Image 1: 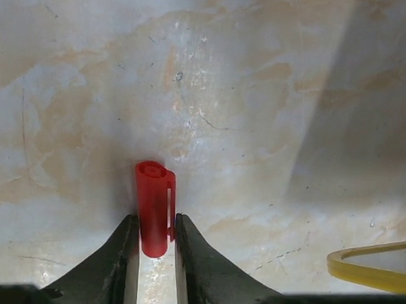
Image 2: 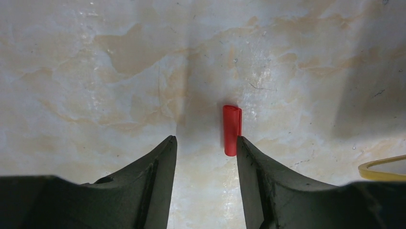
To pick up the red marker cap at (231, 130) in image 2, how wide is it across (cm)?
1.3 cm or so.

